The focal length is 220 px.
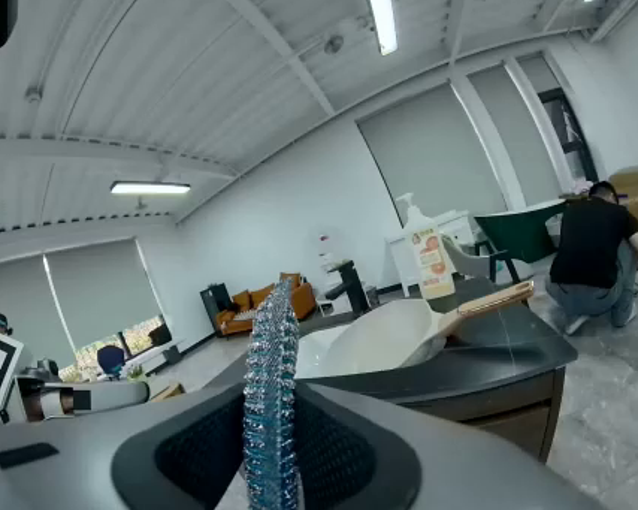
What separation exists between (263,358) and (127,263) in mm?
4347

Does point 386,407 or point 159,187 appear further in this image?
point 159,187

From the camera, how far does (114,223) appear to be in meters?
2.895

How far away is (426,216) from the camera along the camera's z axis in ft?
9.953

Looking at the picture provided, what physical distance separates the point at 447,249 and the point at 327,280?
6.502ft

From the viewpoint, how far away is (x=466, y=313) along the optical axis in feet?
1.240

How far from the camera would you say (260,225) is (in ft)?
12.079

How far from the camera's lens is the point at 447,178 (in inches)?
114.03

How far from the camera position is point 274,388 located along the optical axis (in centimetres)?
7.6

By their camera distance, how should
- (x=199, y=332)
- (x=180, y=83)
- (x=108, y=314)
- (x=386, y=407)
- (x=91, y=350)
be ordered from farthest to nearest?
(x=199, y=332) → (x=108, y=314) → (x=91, y=350) → (x=180, y=83) → (x=386, y=407)

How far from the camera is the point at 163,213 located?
12.427 ft

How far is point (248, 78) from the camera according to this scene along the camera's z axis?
1935 mm

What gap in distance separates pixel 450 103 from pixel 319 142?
6.450 feet

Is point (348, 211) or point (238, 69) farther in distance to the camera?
point (348, 211)

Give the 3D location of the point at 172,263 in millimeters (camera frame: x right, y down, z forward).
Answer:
(-2764, 147, 3722)

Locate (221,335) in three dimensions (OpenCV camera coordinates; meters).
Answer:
(-1.760, 1.503, 3.754)

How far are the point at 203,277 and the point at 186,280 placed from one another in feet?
1.232

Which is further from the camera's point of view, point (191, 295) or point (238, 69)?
point (191, 295)

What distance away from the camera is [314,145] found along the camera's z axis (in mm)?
3317

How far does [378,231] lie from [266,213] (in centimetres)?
177.1

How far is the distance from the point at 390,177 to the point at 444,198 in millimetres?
771

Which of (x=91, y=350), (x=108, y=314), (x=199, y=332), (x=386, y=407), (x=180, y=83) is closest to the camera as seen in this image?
(x=386, y=407)

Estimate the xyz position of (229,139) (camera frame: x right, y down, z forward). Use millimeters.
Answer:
(-1189, -1635, 2820)
